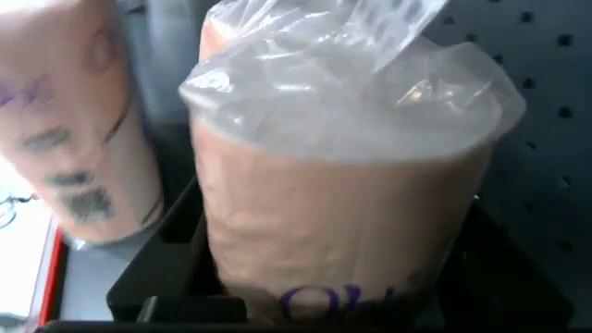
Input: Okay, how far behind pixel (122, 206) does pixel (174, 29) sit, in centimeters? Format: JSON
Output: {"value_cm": 25.3}
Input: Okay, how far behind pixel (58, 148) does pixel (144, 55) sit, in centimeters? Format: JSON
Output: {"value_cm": 25.0}
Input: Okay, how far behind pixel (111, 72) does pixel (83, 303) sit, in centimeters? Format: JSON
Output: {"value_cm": 4.0}
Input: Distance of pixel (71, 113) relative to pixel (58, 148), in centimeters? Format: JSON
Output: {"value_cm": 2.3}
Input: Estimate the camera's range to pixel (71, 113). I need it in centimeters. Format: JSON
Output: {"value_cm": 15.9}
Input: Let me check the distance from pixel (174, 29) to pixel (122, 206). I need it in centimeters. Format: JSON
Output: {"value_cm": 35.6}
